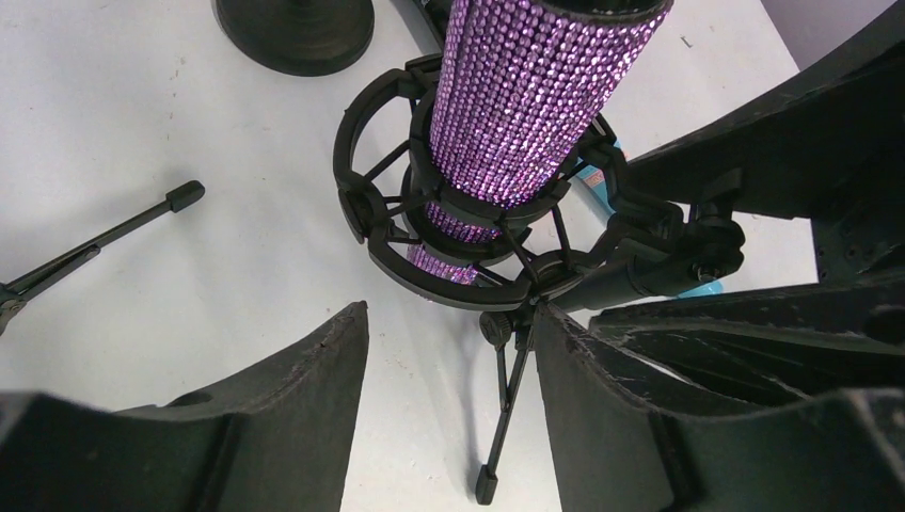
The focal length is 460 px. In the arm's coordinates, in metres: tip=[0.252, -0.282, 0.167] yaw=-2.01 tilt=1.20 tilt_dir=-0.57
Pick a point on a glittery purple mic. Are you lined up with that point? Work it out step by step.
Glittery purple mic: pixel (538, 61)
Going straight down, the gripper lands at: (450, 315)
Error right in the image ~ -0.006 m (measured parallel to the ground, though from here the point appears right of the landing spot)
Error up in the image ~ 0.037 m
Image right, in the arm's axes = (cos(yaw), sin(yaw)) = (cos(-2.01), sin(-2.01)) = (-0.425, -0.905)
Image up, in the arm's axes = (-sin(yaw), cos(yaw)) = (0.905, -0.425)
Move = error right * image right + error up * image up = -0.006 * (-0.425, -0.905) + 0.037 * (0.905, -0.425) = (0.036, -0.010) m
New position = tip + move = (0.252, -0.282) + (0.036, -0.010) = (0.288, -0.292) m
Length of the move = sqrt(0.036**2 + (-0.010)**2) = 0.037 m
Lined up (within 0.02 m)? 0.037 >= 0.02, so no
